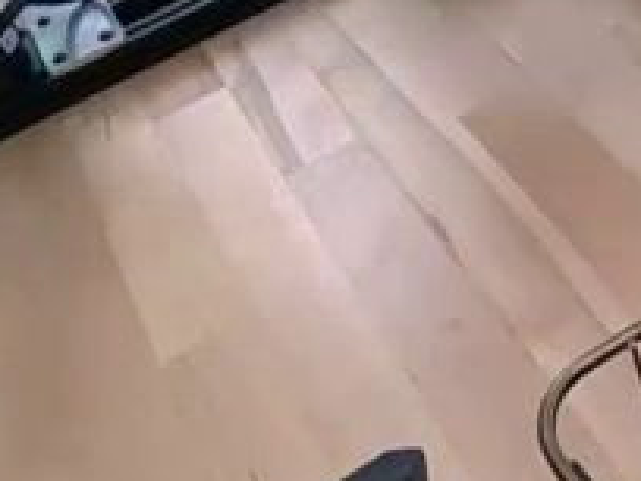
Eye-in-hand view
The distance from the camera to pixel (205,259) is 54cm.
Of pixel (246,419) and pixel (284,221), the camera is closer to pixel (246,419).
Pixel (183,259) sits 55cm from the camera.
Of pixel (180,271) and pixel (83,26), the camera is farther from pixel (83,26).
The image puts pixel (4,23) at a depth of 69cm.
